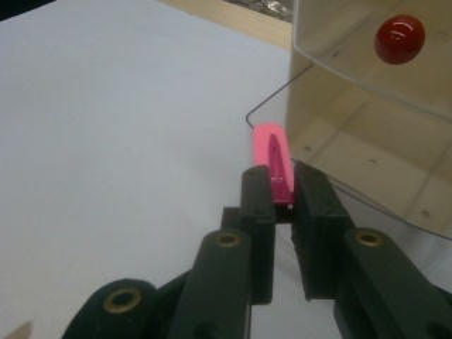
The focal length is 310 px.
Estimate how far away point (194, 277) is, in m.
0.058
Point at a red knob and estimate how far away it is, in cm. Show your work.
Position in the image: (400, 33)
Opposite edges: (375, 39), (424, 39)
Size in the image = 424 - 375 = 49 px
True size ≈ 1.7 cm
Depth = focal length · true size / size in the image = 310 · 1.7 / 49 = 10.8 cm
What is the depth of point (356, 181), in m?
0.223
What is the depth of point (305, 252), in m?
0.080
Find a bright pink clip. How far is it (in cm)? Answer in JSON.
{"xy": [271, 151], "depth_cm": 12.9}
